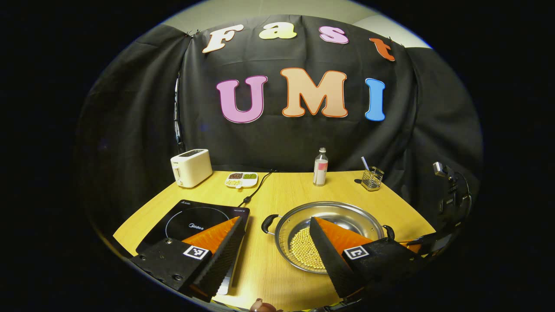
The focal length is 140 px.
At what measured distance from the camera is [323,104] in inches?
23.98

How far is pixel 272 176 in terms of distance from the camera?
2.315 ft

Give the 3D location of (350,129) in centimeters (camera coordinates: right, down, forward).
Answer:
(38.7, -18.1, 64.8)

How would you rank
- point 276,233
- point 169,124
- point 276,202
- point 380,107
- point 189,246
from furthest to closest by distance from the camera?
point 169,124, point 380,107, point 276,202, point 276,233, point 189,246

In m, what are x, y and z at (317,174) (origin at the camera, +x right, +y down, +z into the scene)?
(0.172, 0.075, 0.590)

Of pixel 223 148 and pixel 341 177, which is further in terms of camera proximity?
pixel 223 148

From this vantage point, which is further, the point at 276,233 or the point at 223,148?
the point at 223,148

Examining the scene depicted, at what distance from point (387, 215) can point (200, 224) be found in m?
0.595

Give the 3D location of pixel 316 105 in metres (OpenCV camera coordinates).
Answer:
(0.189, -0.301, 0.612)

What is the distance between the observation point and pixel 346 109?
606 millimetres

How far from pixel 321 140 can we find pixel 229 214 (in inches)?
22.91

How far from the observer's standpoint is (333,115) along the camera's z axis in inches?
24.47

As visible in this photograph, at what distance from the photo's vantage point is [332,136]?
0.678m

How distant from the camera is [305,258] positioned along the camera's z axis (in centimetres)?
21.9

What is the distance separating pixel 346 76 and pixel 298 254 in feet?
2.766

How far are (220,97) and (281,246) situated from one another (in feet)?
2.593

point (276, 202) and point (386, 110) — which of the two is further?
point (386, 110)

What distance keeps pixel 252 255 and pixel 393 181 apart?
1.005m

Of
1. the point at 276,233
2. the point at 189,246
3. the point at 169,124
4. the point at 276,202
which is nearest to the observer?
the point at 189,246

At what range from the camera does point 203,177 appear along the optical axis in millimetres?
641

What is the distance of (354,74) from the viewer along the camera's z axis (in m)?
0.518

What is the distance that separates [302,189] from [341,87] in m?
0.595

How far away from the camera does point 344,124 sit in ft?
2.109
